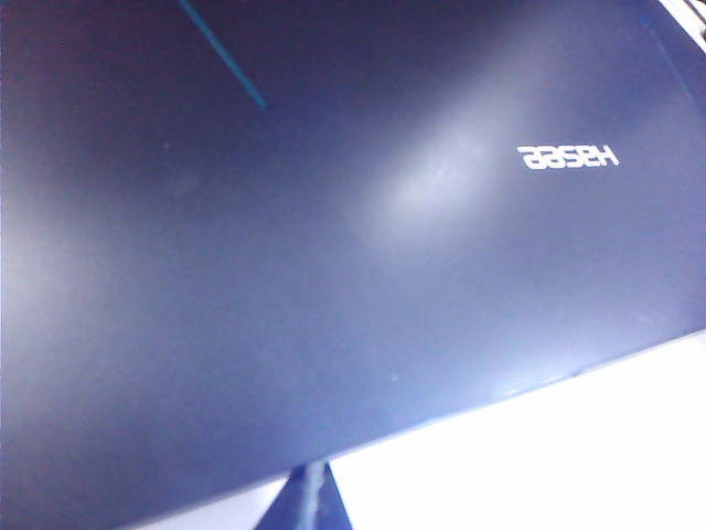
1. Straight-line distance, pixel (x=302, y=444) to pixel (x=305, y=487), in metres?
0.011
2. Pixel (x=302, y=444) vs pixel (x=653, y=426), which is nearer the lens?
pixel (x=302, y=444)
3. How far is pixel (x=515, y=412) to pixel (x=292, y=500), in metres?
0.114
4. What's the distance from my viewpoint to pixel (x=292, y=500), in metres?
0.080
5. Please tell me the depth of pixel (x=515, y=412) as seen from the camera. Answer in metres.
0.174
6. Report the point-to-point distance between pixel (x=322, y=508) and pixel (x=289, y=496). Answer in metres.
0.006
